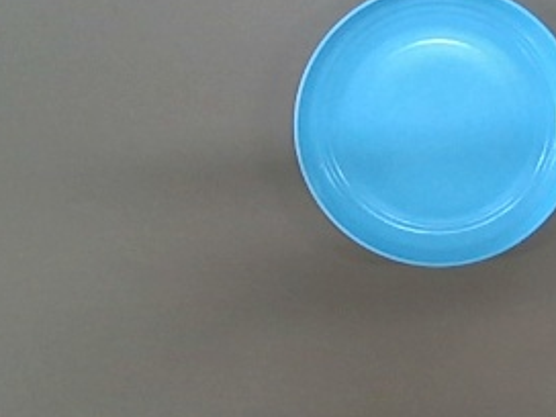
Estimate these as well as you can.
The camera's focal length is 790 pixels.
- How far apart, point to point, are the surface at [473, 330] and the surface at [72, 27] (inches)? No need to be exact.
- 14 inches
- Depth of the surface at [250, 391] from the viewer (inches)? No need to be exact.
- 25 inches
- What's the depth to the surface at [346, 105] (inches)? No need to be exact.
- 22 inches
- Along the viewing direction, how far away is the surface at [72, 27] (inches)? No need to be exact.
- 22 inches
- Please estimate how far the surface at [428, 317] lies from the surface at [424, 405]. Use inches. No need to be exact.
- 3 inches
- Distance, the surface at [346, 105] to the surface at [250, 391] (inches)? No need to be exact.
- 9 inches
- For this image, determine the depth of the surface at [195, 242]. Use inches. No need to be exact.
- 24 inches
